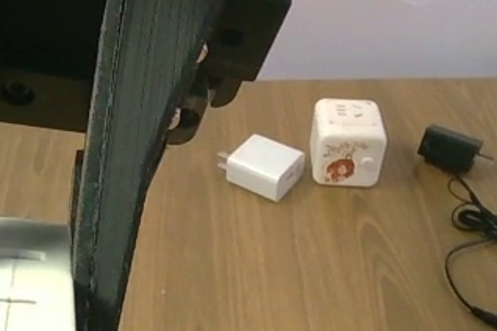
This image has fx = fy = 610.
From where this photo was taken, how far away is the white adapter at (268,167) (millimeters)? Approx. 517 mm
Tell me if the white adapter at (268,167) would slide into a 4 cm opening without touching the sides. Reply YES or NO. NO
